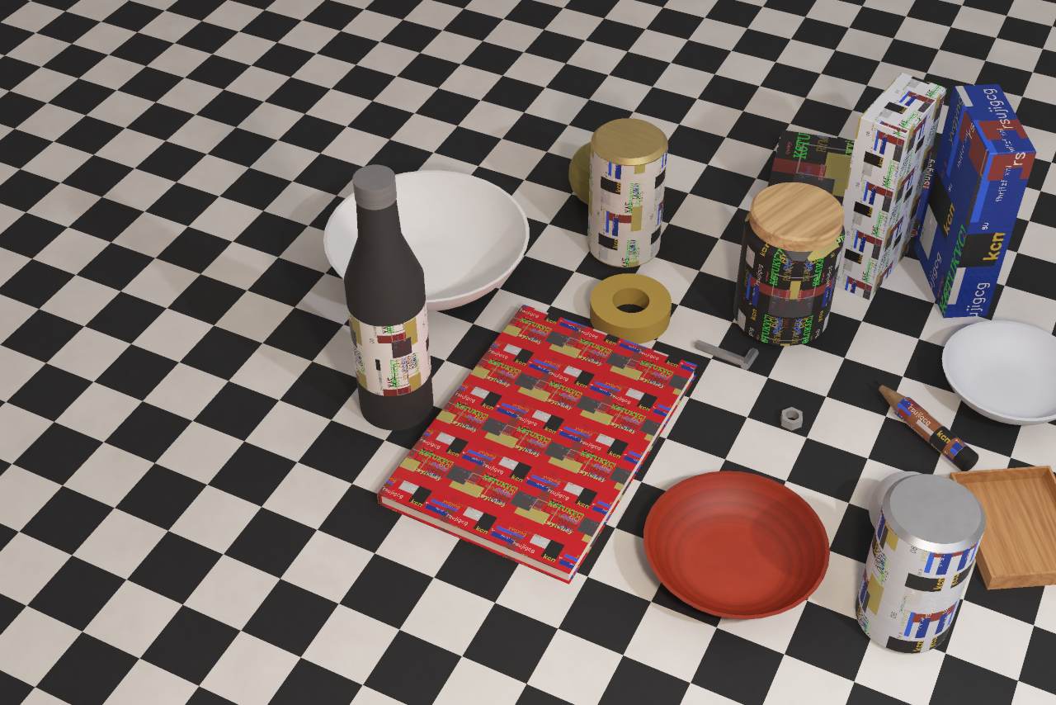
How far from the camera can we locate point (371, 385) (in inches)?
43.45

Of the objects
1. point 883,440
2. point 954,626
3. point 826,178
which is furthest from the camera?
point 826,178

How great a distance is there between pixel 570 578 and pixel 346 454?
212mm

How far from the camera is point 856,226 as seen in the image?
47.27 inches

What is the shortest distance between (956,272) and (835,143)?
9.94 inches

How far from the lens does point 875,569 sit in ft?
3.113

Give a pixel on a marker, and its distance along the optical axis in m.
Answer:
(931, 429), 1.111 m

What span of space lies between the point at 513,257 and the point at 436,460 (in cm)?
23.0

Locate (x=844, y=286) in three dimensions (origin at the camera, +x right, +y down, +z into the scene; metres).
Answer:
(0.280, -0.059, 1.248)

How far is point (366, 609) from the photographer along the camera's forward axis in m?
1.011

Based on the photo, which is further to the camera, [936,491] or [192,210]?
[192,210]

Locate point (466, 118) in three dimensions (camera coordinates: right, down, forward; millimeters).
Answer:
(-63, -238, 1440)

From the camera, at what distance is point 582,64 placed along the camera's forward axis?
1.509 metres

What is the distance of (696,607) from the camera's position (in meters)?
0.978

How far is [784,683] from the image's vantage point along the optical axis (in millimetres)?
966

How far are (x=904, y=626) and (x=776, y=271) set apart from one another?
31.5cm

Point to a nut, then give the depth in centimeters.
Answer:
(794, 414), 113.9 centimeters

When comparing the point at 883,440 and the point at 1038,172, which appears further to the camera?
the point at 1038,172

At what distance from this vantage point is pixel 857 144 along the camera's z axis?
3.774 feet
